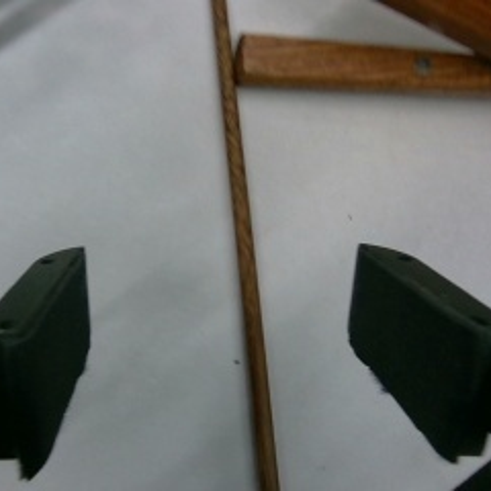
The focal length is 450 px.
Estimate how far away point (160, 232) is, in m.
0.151
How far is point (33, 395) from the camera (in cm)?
6.6
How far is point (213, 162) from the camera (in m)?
0.153
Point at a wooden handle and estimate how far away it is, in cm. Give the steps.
Position in the image: (281, 62)
Edge pixels: (379, 89), (381, 48)
Size in pixels = √((381 − 379)² + (89 − 48)²) = 41 px
Real size ≈ 1.3 cm
Depth = focal length × real size / size in pixels = 450 × 1.3 / 41 = 14.3 cm
